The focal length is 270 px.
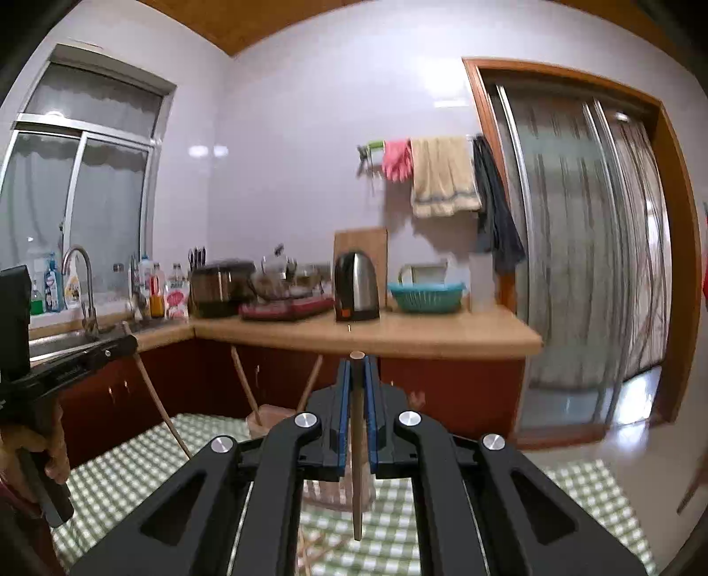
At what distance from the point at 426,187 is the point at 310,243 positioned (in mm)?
625

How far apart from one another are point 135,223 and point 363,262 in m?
1.46

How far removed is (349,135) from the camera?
1209 mm

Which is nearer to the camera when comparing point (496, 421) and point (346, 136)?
point (496, 421)

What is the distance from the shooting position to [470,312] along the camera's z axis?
915 mm

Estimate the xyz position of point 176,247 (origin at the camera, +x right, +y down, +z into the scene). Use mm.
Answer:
(-1085, -311, 1363)

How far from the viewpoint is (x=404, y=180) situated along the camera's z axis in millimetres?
1054

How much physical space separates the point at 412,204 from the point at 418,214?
0.185 ft

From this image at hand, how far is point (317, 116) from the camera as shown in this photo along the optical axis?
1.25 meters

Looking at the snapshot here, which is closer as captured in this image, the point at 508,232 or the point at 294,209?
the point at 508,232

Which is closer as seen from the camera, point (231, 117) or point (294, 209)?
point (294, 209)

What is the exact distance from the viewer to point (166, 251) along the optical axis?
4.259ft

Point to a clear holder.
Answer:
[328,488]

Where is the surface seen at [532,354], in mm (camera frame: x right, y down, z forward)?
(407, 128, 525)

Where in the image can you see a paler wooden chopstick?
(357, 496)

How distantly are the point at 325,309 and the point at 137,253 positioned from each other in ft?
4.14

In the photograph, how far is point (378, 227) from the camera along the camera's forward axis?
3.933ft

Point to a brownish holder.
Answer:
(270,419)

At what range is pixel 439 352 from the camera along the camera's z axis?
23.75 inches

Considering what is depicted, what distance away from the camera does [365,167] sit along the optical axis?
1.20m
